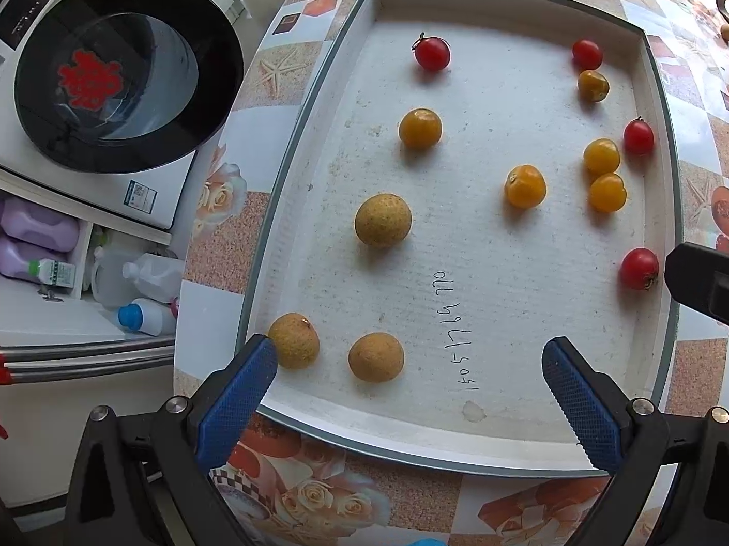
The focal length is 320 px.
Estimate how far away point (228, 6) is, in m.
0.870
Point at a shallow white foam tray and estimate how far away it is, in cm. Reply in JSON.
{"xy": [509, 440], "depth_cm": 14.3}
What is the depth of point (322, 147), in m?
0.180
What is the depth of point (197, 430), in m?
0.053
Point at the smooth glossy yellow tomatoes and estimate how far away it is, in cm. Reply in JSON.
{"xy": [526, 186], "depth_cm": 14.6}
